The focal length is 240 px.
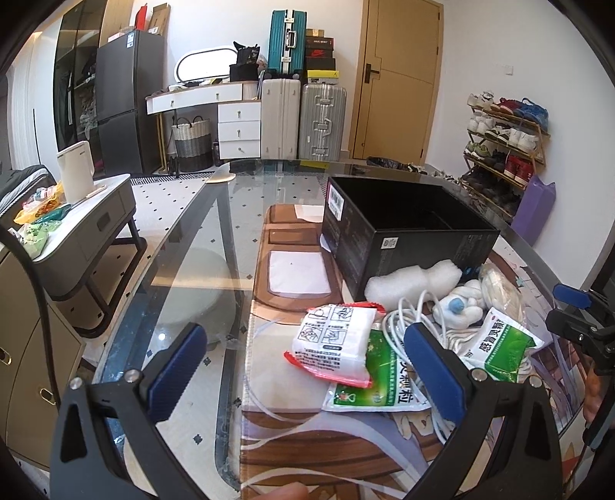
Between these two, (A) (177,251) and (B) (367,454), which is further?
(A) (177,251)

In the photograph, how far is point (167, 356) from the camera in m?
0.072

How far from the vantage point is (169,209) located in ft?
4.070

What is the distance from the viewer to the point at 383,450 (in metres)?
0.103

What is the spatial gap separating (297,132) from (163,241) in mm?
1708

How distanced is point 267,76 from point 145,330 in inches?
74.36

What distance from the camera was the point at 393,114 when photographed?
2.011 meters

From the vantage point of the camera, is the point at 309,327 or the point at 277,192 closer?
the point at 309,327

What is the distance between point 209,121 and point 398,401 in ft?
7.084

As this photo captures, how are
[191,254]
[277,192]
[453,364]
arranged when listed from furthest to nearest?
[277,192] > [191,254] > [453,364]

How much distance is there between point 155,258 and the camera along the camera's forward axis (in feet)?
0.774

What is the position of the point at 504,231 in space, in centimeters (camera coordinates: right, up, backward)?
(43.9, 5.4, -38.4)

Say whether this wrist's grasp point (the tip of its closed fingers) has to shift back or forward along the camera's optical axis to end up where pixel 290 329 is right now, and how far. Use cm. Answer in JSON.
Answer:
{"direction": "forward", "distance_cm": 4.7}

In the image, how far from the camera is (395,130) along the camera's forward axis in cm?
212.9

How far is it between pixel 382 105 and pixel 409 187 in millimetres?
2291

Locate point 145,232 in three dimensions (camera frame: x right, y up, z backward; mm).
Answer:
(-852, 126, -1038)

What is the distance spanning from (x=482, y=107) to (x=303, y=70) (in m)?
1.380

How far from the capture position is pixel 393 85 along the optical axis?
180.1 centimetres

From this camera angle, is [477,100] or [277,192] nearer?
[277,192]

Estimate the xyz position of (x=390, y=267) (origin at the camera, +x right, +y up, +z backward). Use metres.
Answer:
(0.069, -0.009, -0.184)

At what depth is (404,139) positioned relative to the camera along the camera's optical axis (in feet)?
7.209

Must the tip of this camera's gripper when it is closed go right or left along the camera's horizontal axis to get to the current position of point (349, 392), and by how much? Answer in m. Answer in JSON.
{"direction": "right", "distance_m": 0.028}

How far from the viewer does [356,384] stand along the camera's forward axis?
4.82 inches

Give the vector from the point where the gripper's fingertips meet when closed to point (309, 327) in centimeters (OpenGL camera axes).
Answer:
(0.3, -1.3, -2.5)

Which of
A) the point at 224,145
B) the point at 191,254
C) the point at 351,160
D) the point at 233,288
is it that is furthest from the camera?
the point at 351,160

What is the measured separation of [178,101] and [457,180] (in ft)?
8.432

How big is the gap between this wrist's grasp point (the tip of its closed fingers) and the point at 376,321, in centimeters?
6.2
